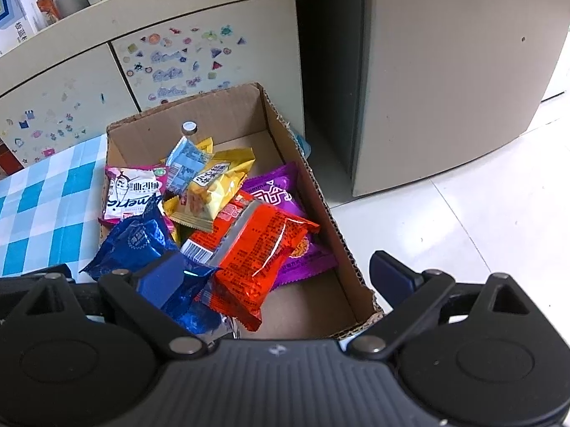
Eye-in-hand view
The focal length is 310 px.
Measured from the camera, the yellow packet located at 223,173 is 26.0 cm away.
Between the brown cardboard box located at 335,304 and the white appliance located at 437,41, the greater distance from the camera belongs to the white appliance.
